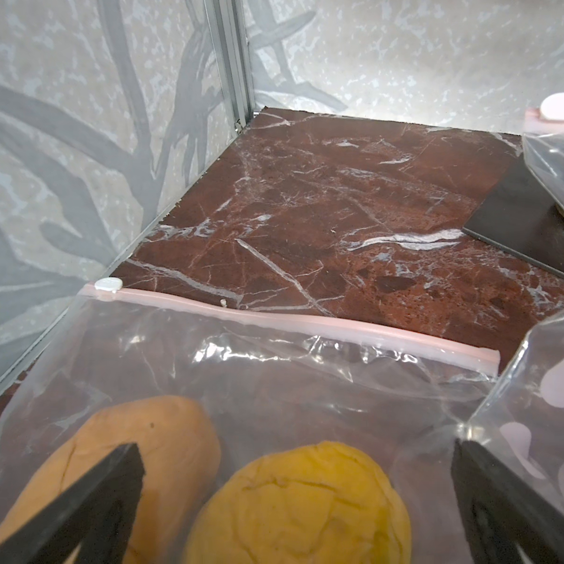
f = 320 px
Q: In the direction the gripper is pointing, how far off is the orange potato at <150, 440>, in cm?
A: around 1.8 centimeters
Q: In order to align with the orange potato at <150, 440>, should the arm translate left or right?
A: left
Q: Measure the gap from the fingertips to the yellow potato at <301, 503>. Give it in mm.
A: around 22 millimeters
